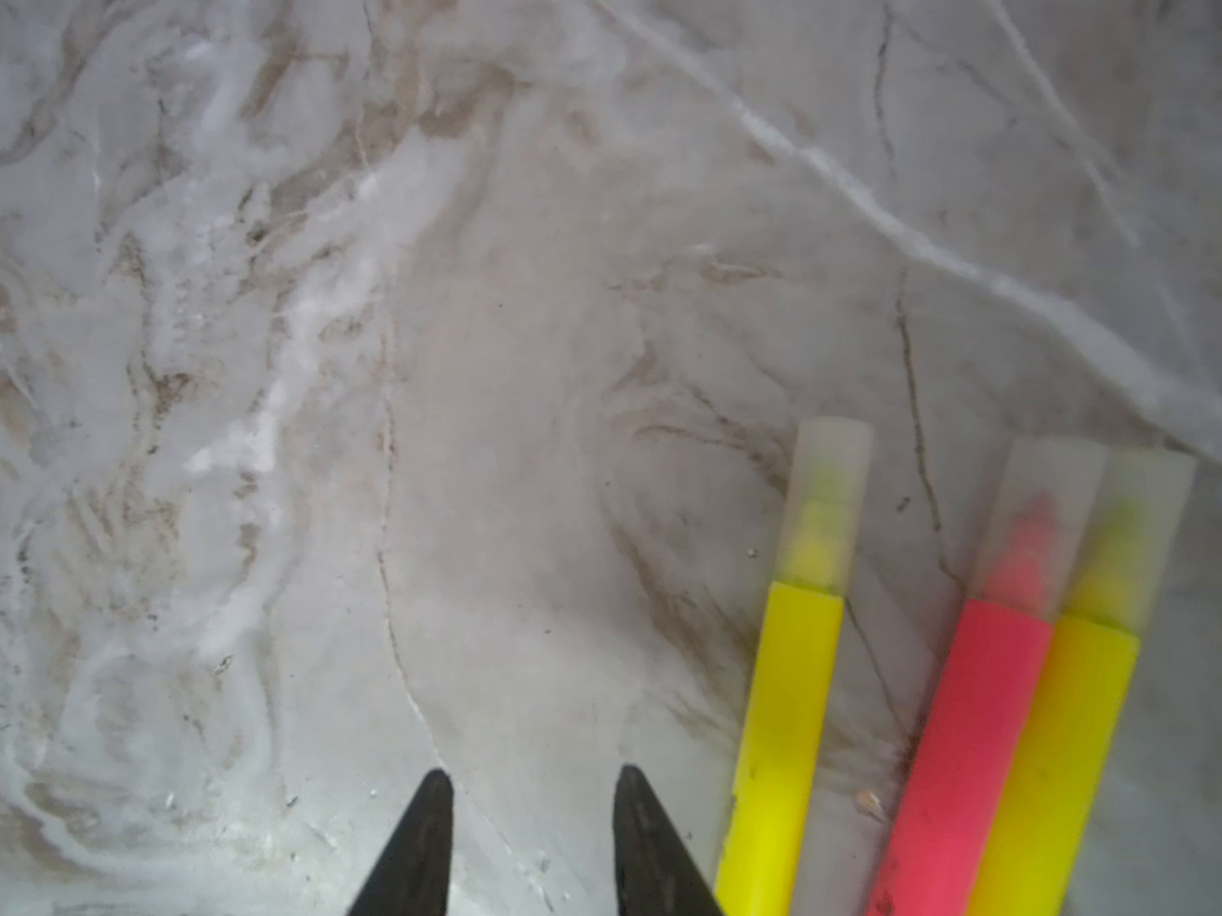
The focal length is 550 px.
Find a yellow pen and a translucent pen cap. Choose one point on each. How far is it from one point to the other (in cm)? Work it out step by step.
Yellow pen: pixel (803, 609), depth ≈ 12.2 cm
Translucent pen cap: pixel (831, 460), depth ≈ 13.0 cm
Gap across the image ≈ 3.3 cm
Depth gap = 13.0 − 12.2 = 0.8 cm
Distance = √(gap across the image² + depth gap²) = √(3.3² + 0.8²) = 3.4 cm
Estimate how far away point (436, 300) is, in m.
0.143
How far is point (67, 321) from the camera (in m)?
0.154
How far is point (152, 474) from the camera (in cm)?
15.0
